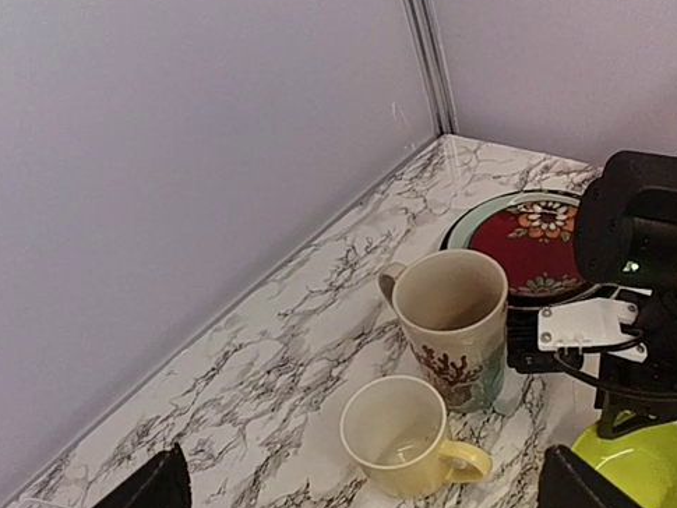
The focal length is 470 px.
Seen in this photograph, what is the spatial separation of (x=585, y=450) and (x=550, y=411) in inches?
2.98

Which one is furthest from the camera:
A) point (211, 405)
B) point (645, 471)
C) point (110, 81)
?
point (211, 405)

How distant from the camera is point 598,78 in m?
0.579

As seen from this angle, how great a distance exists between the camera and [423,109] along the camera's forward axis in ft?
2.716

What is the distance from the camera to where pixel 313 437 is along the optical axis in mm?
455

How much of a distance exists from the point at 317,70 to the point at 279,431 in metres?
0.489

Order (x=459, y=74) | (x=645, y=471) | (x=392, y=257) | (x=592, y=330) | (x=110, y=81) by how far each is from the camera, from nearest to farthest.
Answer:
(x=592, y=330) < (x=645, y=471) < (x=110, y=81) < (x=392, y=257) < (x=459, y=74)

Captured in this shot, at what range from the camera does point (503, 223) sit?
538 mm

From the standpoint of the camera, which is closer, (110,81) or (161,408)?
(110,81)

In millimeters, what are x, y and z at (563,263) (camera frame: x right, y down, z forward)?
(240, 11, 466)

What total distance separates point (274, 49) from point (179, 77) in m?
0.144

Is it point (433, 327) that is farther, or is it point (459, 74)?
point (459, 74)

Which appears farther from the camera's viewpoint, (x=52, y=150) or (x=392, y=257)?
(x=392, y=257)

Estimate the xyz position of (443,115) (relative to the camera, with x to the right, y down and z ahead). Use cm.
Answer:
(19.7, -26.1, 84.8)

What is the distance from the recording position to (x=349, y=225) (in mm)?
714

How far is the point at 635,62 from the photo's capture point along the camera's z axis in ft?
1.692

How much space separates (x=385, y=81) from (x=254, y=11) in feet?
0.891

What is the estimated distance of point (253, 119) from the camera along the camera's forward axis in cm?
61.0

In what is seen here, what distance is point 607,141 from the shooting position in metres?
0.631

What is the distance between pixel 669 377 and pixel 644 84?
473 millimetres

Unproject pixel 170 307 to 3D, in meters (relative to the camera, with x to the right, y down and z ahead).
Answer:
(-0.227, 0.074, 0.611)

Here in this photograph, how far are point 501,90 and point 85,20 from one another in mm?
634

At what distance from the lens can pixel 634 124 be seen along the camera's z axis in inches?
22.69
